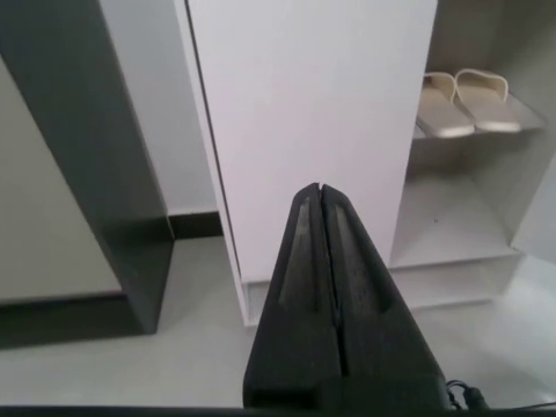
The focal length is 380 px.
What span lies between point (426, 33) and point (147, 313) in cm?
60.4

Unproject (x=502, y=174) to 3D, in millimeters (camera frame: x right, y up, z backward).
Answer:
(394, 60, -649)

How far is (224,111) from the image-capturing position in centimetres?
42.6

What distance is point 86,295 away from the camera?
1.999 feet

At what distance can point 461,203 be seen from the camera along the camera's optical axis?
709 mm

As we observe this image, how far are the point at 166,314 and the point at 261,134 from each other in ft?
1.477

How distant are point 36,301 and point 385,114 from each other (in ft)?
1.958

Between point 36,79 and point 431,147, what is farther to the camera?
point 431,147

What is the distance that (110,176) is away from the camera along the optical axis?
22.92 inches

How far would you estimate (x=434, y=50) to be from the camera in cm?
65.7

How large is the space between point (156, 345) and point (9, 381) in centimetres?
24.5

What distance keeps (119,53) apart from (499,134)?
66.4 cm

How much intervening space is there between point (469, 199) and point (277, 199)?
0.420m

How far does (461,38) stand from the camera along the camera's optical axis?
0.650 m

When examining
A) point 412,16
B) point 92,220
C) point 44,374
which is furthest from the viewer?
point 44,374

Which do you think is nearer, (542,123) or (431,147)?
(542,123)

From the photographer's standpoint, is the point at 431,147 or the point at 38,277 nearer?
the point at 38,277

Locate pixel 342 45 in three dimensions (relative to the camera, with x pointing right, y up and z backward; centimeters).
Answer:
(6.6, 16.6, -38.6)

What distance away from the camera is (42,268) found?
56.3cm

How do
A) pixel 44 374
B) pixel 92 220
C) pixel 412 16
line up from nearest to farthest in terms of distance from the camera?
pixel 412 16 → pixel 92 220 → pixel 44 374

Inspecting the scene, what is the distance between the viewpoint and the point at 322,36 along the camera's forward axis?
0.379 metres

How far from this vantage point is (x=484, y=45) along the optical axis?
65.8cm

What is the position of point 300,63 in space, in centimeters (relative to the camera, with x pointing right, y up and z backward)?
(2.4, 15.1, -39.5)
